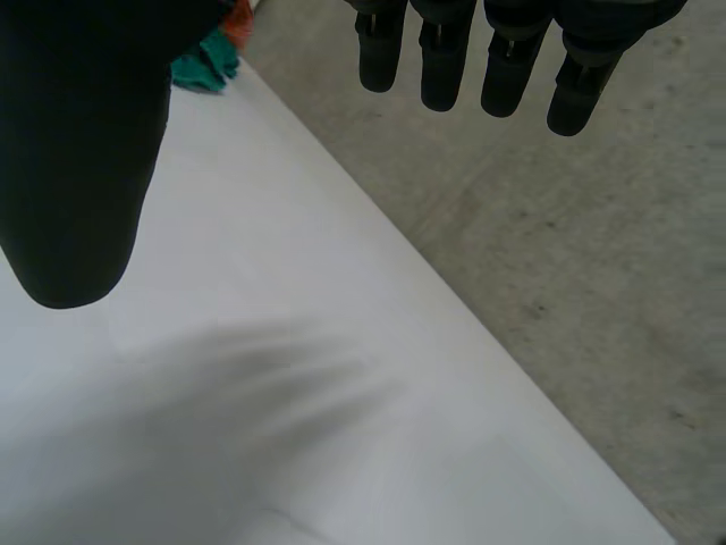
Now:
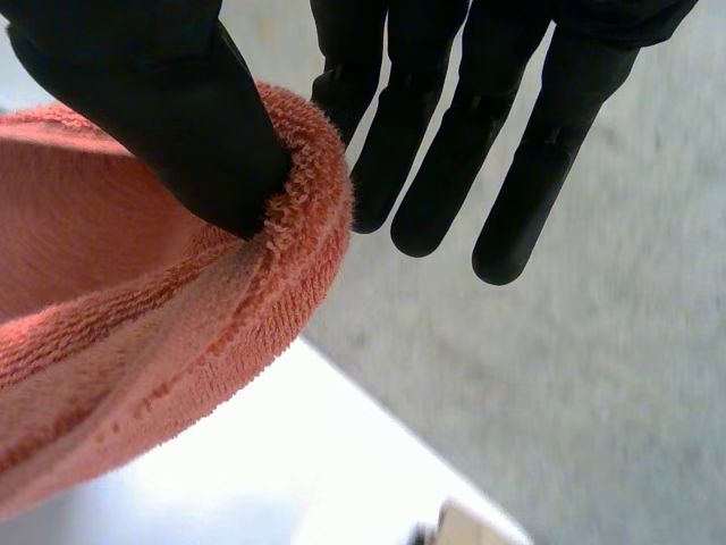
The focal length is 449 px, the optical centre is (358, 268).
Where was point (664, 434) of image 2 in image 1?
out of view
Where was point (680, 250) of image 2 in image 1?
out of view
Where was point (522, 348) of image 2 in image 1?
out of view
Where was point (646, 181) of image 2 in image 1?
out of view
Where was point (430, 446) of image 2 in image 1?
[612, 466]
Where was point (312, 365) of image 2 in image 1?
[474, 327]
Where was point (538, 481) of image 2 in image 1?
out of view
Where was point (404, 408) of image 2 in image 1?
[582, 407]
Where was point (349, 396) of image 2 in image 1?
[516, 375]
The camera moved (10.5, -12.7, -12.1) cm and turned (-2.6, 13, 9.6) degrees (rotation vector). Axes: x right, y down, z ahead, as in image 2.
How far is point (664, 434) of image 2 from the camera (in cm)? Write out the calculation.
Match in image 1: out of view, so can't triangulate
Depth by eye ≈ 67.6 cm
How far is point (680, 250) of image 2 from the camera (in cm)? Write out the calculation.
Match in image 1: out of view, so can't triangulate
Depth by eye ≈ 64.3 cm
